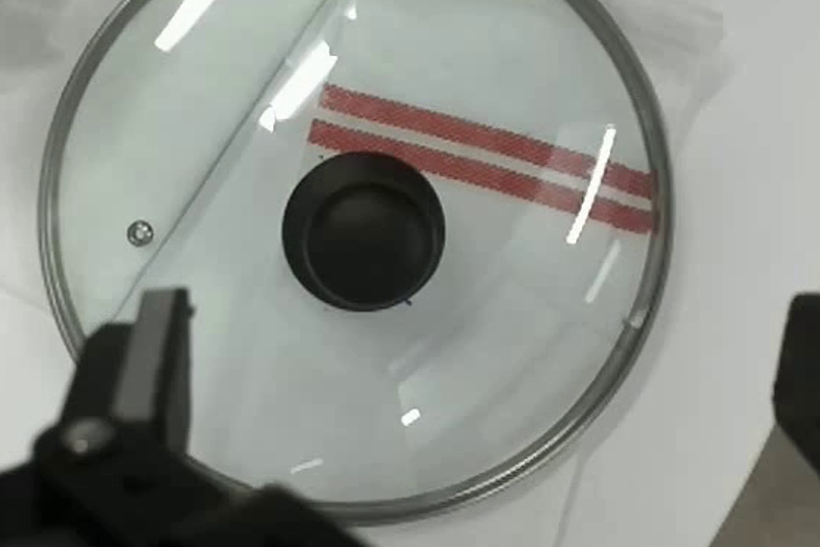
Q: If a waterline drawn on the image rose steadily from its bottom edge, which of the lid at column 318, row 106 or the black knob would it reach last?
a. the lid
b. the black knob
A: a.
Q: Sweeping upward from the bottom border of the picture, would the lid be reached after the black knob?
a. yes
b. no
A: a.
